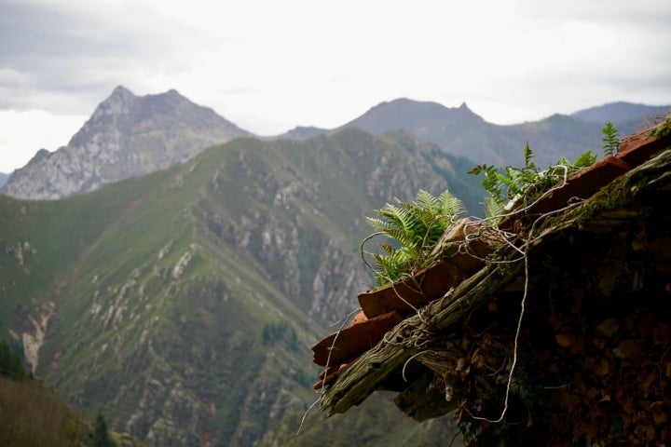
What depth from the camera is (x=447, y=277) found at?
5.93 meters

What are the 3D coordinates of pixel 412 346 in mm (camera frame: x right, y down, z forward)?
(669, 1075, 6020)

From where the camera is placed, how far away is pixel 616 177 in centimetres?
488

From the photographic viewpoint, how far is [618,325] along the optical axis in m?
5.12

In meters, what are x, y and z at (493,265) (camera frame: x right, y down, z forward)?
(1.23, 0.33, 5.39)

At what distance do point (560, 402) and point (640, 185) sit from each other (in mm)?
1935

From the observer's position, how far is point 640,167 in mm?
4523

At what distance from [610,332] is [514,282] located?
799 mm

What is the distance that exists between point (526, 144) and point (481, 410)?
224cm

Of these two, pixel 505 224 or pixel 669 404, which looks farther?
pixel 505 224

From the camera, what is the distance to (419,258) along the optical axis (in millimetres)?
6375

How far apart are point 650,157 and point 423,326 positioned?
226 cm

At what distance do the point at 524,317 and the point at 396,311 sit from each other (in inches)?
49.6

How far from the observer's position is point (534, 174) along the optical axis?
5.76 m

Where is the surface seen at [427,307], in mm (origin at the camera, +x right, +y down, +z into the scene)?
(786, 722, 5922)

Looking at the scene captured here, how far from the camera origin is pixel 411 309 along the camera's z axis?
6.30 metres

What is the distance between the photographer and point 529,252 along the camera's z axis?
522cm

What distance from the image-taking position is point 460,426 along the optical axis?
596cm

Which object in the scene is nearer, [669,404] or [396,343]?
[669,404]

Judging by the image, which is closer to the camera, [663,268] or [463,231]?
[663,268]

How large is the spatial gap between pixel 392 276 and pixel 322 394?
55.8 inches
